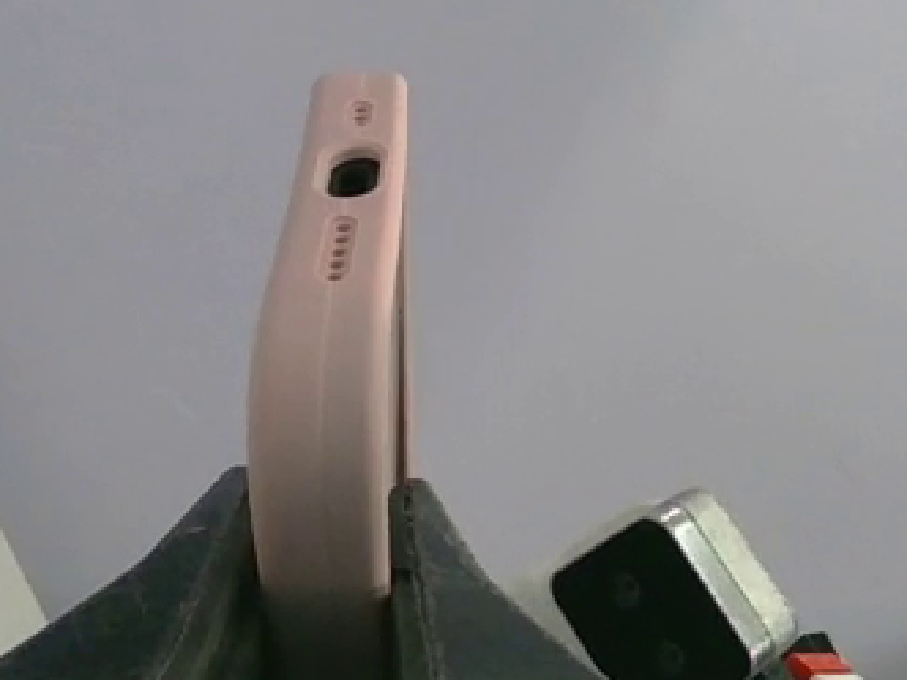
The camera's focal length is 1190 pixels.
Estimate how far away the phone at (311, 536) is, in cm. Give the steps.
Physical size ≈ 1.1 cm
Edge pixels: (255, 536), (386, 536)
Size in pixels = 386 - 255 = 131 px
Depth = focal length × physical size / size in pixels = 1190 × 1.1 / 131 = 10.0 cm
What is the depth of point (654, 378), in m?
0.818
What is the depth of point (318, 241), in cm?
11.2
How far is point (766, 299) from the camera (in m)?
0.822
